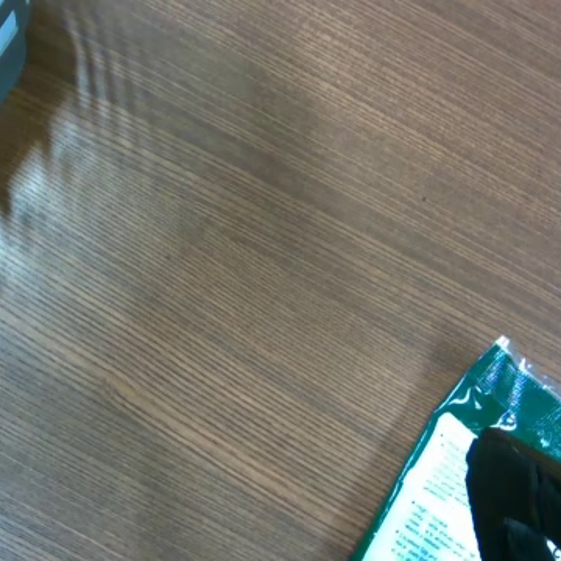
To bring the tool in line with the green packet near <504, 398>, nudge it right.
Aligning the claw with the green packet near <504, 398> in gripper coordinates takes 15 cm to the right and 9 cm down.
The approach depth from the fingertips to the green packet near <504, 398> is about 13 cm.
